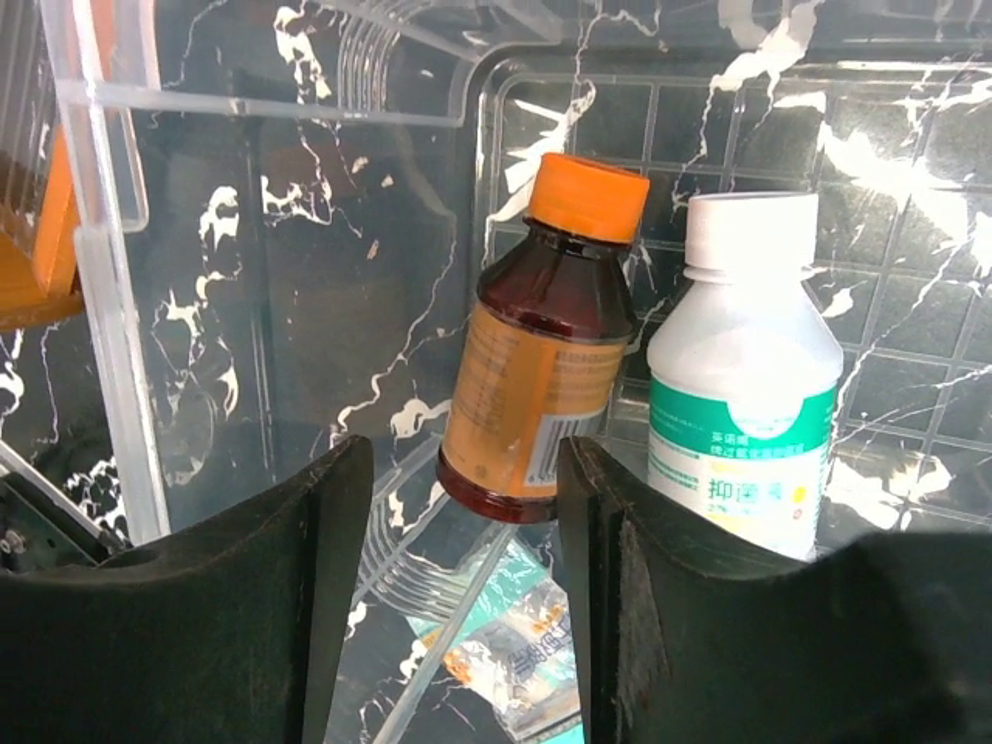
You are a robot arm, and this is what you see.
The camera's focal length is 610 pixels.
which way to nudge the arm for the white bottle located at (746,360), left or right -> right
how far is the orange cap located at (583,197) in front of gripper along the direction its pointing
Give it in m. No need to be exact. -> 0.04 meters
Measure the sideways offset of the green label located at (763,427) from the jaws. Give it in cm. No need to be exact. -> right 7 centimeters
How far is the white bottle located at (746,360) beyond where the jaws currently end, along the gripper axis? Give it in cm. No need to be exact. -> 1 centimeter
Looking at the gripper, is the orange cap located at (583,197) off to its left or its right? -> right
